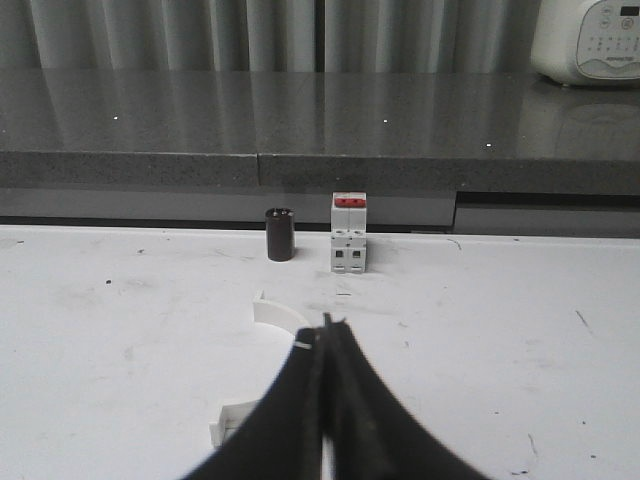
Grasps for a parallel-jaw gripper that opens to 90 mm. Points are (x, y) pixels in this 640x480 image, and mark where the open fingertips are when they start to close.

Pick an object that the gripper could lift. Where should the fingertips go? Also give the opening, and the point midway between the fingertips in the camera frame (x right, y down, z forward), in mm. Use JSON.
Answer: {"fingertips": [[187, 460], [268, 391]], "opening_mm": 71, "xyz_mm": [-56, 128, 326]}

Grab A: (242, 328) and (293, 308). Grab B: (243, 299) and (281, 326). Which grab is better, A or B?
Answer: A

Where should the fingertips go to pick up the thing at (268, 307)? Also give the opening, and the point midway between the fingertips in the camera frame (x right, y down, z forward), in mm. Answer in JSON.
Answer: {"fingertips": [[243, 334], [292, 304]], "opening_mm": 58, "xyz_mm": [-41, 78, 428]}

